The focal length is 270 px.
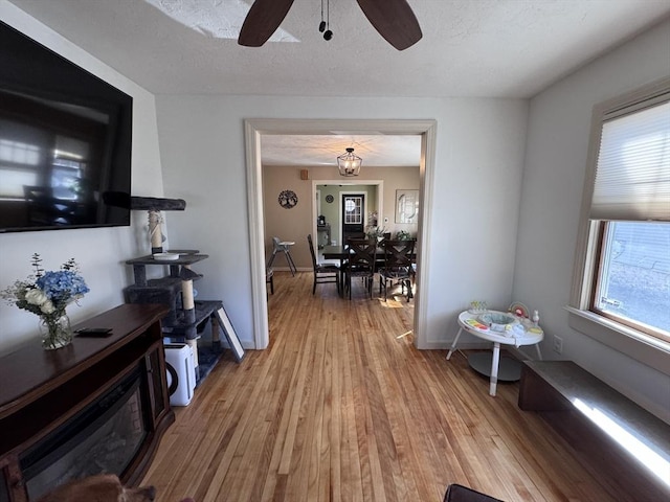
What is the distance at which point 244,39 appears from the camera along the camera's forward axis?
1.26m

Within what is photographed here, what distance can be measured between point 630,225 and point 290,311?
339 centimetres

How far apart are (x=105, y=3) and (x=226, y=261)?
1806mm

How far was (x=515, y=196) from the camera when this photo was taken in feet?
8.20

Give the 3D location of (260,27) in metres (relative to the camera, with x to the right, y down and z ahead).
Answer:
(-0.33, -0.99, 1.18)

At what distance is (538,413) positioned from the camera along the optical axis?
6.03 feet

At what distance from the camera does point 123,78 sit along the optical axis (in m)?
1.98

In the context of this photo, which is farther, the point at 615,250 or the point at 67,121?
the point at 615,250

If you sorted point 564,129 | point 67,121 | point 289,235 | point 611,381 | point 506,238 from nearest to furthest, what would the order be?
point 67,121, point 611,381, point 564,129, point 506,238, point 289,235

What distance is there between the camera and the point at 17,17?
4.34 feet

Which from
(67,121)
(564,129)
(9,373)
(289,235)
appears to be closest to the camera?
(9,373)

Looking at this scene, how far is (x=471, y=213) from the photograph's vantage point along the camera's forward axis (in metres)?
2.53

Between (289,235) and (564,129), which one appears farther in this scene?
(289,235)

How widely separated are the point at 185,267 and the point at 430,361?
7.48 feet

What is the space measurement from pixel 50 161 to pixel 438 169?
2610 millimetres

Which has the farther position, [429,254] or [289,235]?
[289,235]

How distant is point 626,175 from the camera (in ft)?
5.21

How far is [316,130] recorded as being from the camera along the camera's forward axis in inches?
94.1

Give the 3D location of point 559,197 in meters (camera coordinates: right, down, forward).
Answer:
(1.74, -0.42, 2.08)

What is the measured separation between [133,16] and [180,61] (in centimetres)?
43

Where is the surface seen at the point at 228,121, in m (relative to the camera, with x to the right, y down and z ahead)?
(-0.93, -1.13, 2.35)

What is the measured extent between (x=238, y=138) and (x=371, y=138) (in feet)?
6.39

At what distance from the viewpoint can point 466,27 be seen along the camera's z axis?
1.47 metres
